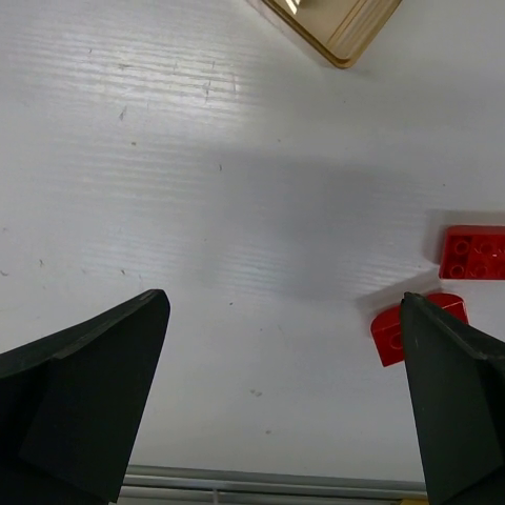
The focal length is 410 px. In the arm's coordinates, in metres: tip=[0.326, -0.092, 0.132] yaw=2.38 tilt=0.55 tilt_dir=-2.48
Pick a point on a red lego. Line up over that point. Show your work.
Red lego: pixel (481, 253)
Where the gripper would land: (268, 220)
Offset right in the picture ≈ 0.133 m
Offset up in the picture ≈ -0.017 m
Picture right, in the arm's axes = (cos(yaw), sin(yaw)) = (cos(2.38), sin(2.38)) = (-0.724, 0.690)
Picture up, in the arm's axes = (-sin(yaw), cos(yaw)) = (-0.690, -0.724)
Move = offset right × picture right + offset up × picture up = 0.133 × (-0.724, 0.690) + (-0.017) × (-0.690, -0.724) = (-0.085, 0.104) m
New position = tip + move = (0.326, -0.092) + (-0.085, 0.104) = (0.241, 0.012) m
Distance to move = √((-0.085)² + 0.104²) = 0.134 m
Lined up already (within 0.02 m)? 0.134 ≥ 0.02, so no
